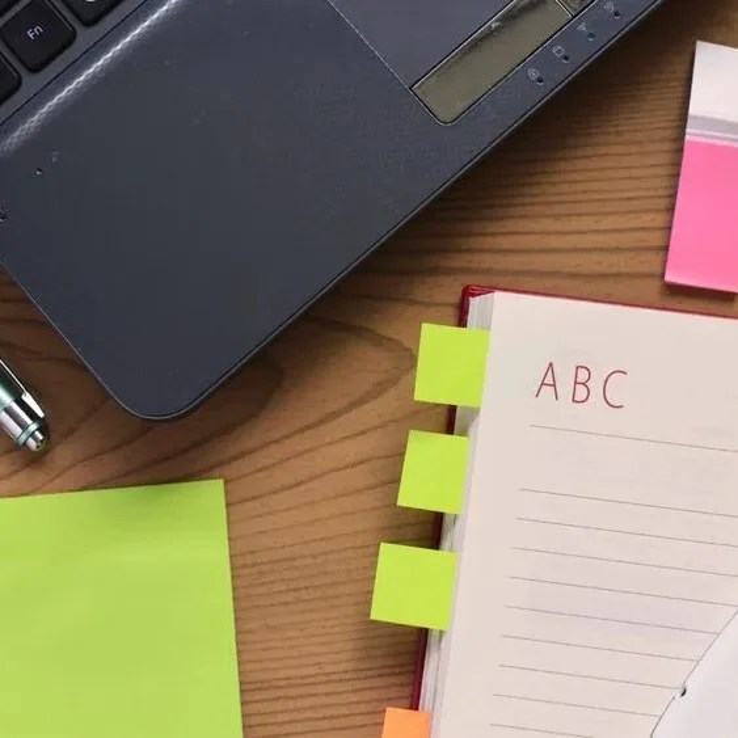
[INFO] true distance the red notebook cover at (438, 521) to the green sticky note at (414, 586): 2.1 cm.
[INFO] the green sticky note at (414, 586) observed depth: 43.1 cm.
